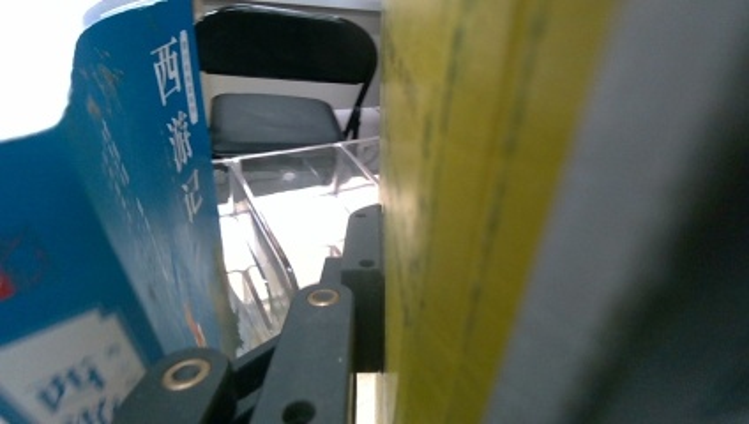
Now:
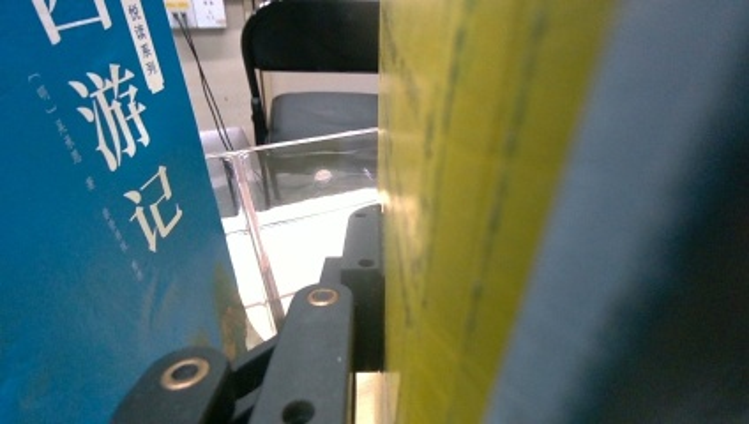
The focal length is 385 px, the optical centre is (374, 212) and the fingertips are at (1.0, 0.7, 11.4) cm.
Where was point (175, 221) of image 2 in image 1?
[199, 205]
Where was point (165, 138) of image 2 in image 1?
[197, 151]
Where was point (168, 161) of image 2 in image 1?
[198, 166]
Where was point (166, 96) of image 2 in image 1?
[198, 125]
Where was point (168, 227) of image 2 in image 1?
[196, 208]
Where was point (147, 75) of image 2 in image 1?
[191, 114]
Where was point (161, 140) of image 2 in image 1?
[196, 153]
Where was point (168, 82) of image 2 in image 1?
[199, 116]
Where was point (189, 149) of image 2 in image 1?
[206, 157]
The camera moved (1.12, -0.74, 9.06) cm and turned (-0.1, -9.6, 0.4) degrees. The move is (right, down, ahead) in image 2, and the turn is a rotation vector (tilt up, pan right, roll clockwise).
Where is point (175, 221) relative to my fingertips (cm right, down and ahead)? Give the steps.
Match in image 1: (199, 205)
Lens distortion: small
Corrected for the turn = (199, 205) rotated by (0.1, 9.6, -0.4) degrees = (272, 206)
Parallax in x = 272 - 175 = 97 px
Pixels from centre = 272 - 374 = -102 px
Depth = (focal length · move right - pixels from centre · move ahead) / parallax = (385 · 1.12 - (-102) · 9.06) / 97 = (431.2 - (-924.12)) / 97 = 1355.32 / 97 = 14.0 cm
Right of the camera = (x - centre x) · depth / focal length = (175 - 374) · 14.0 / 385 = -7.2 cm
Down from the camera = (y - centre y) · depth / focal length = (221 - 212) · 14.0 / 385 = 0.3 cm
From the fingertips = (right, down, depth) - fingertips = (-7.2, 0.3, 14.0) - (1.0, 0.7, 11.4) = (-8.2, -0.4, 2.6) cm
If I closed now, would that point be between the fingertips? no
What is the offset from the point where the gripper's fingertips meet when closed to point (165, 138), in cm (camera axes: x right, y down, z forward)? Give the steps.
Match in image 1: (197, 151)
Lens distortion: small
Corrected for the turn = (197, 151) rotated by (0.1, 9.6, -0.4) degrees = (270, 155)
Parallax in x = 270 - 165 = 105 px
Pixels from centre = 270 - 374 = -104 px
Depth = (focal length · move right - pixels from centre · move ahead) / parallax = (385 · 1.12 - (-104) · 9.06) / 105 = (431.2 - (-942.24)) / 105 = 1373.44 / 105 = 13.1 cm
Right of the camera = (x - centre x) · depth / focal length = (165 - 374) · 13.1 / 385 = -7.1 cm
Down from the camera = (y - centre y) · depth / focal length = (138 - 212) · 13.1 / 385 = -2.5 cm
From the fingertips = (right, down, depth) - fingertips = (-7.1, -2.5, 13.1) - (1.0, 0.7, 11.4) = (-8.1, -3.2, 1.7) cm
If I closed now, would that point be between the fingertips? no
